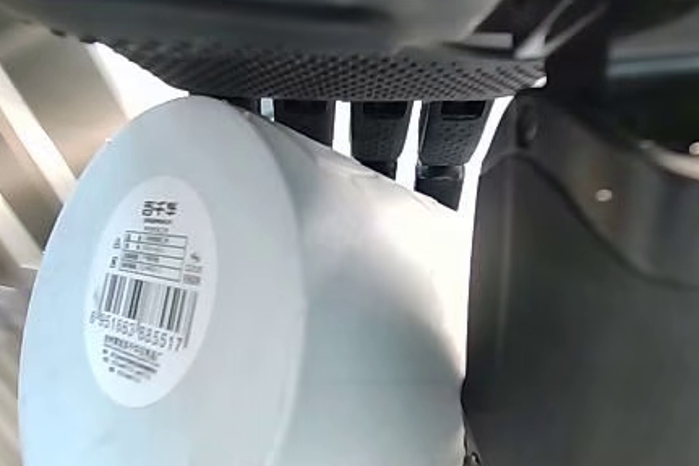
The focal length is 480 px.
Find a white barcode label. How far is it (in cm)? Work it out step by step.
Pixel: (151, 286)
Opposite edges: (132, 406), (170, 179)
Apparent size = √((170 − 132)² + (406 − 179)²) = 230 px
True size ≈ 3.3 cm
Depth = focal length × true size ÷ apparent size = 480 × 3.3 ÷ 230 = 6.9 cm
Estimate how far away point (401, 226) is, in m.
0.07
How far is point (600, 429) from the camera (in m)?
0.05
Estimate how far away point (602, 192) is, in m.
0.04
